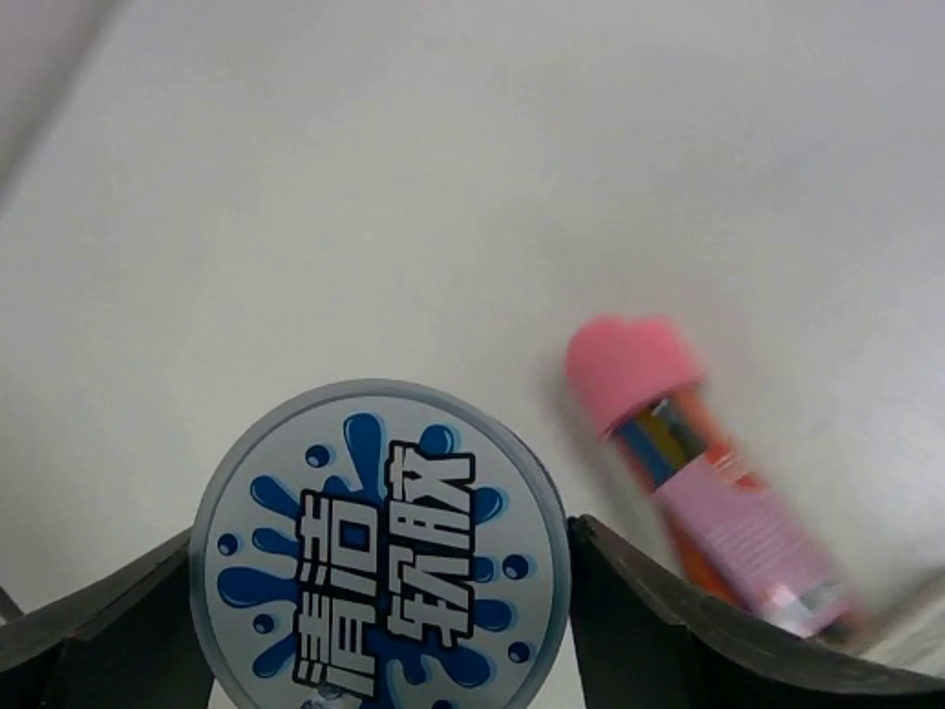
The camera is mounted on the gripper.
Input: how wide would u say the pink cap is
Reply in plain English.
Output: I'd estimate 3.9cm.
Input: depth of the pink cap
Reply in plain English.
Output: I'd say 24.3cm.
Input: Tell me how far into the scene the blue-lidded tub sits, measured from the camera. Reply in plain English.
Output: 11.3cm or so.
